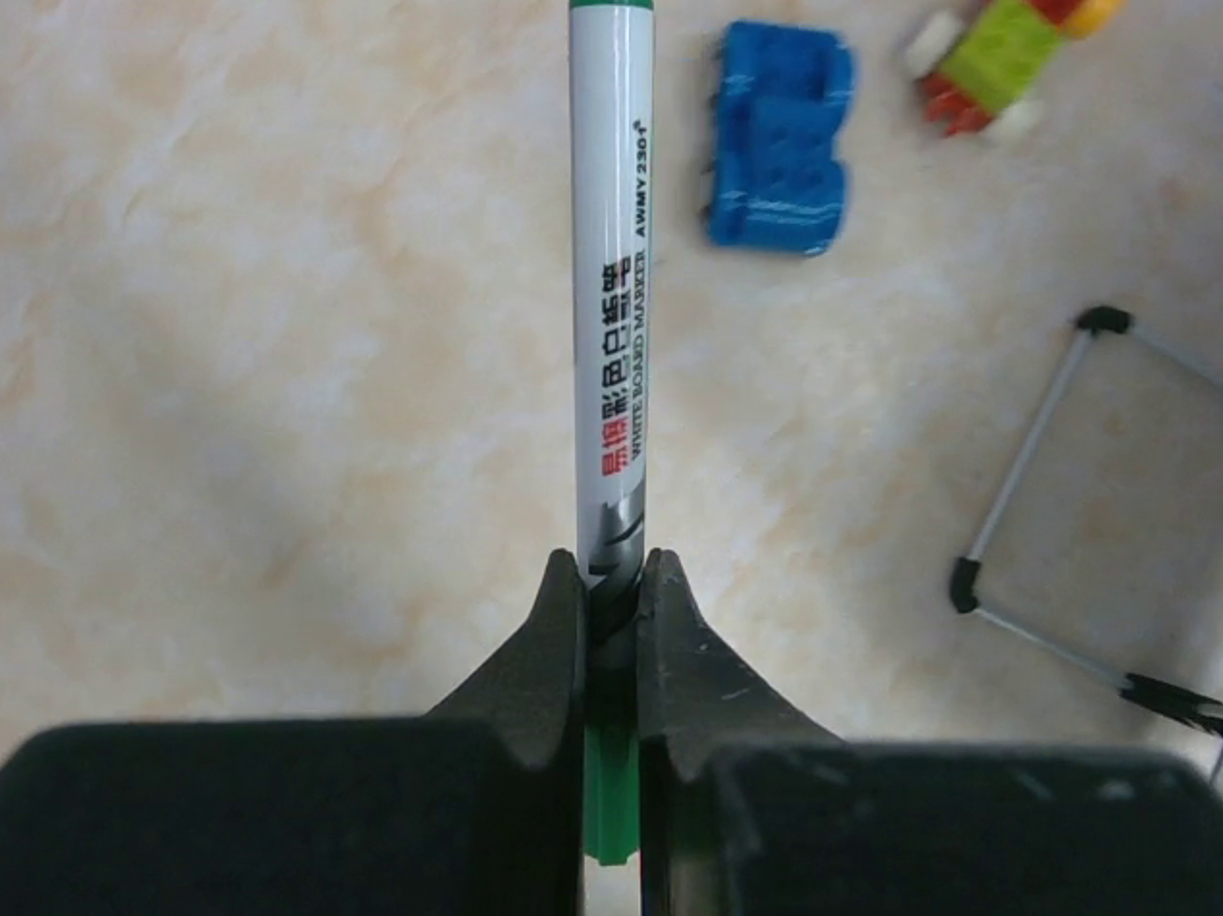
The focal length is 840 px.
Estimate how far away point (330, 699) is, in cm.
35.7
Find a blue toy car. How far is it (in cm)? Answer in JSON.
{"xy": [774, 211], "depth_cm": 33.7}
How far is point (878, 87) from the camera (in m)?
0.376
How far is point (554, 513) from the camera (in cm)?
36.6
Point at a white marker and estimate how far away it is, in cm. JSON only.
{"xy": [604, 442], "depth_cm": 11.4}
